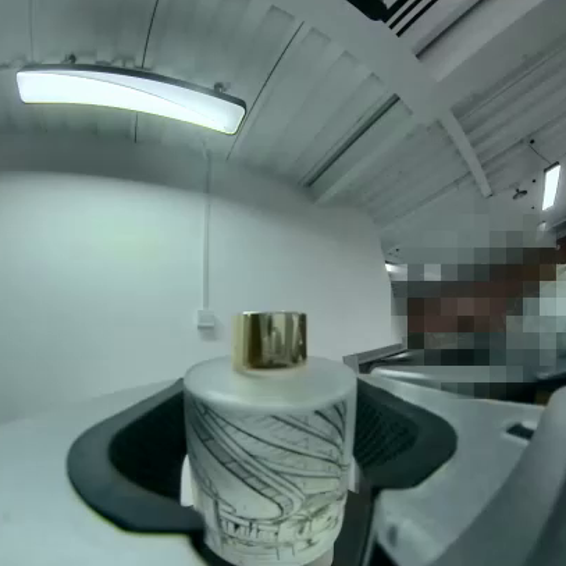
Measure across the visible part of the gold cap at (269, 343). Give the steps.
Actual span ≈ 2.1 cm
Endpoints: (269, 312), (269, 372)
Span in pixels = 372 - 312 = 60 px
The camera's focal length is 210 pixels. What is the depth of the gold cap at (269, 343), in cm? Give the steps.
Distance = focal length × actual span / span in pixels = 210 × 2.1 / 60 = 7.3 cm
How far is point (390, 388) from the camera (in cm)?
6.5
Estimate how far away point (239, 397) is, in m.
0.06
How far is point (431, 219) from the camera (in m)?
2.28
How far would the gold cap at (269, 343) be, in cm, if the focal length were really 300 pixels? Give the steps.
Distance = focal length × actual span / span in pixels = 300 × 2.1 / 60 = 10.5 cm
